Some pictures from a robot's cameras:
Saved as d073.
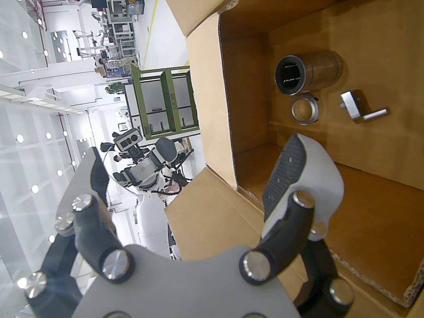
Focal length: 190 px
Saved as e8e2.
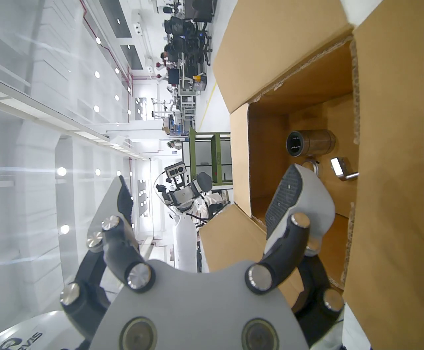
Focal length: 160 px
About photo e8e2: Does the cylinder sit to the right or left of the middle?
Right
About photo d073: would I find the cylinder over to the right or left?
Right
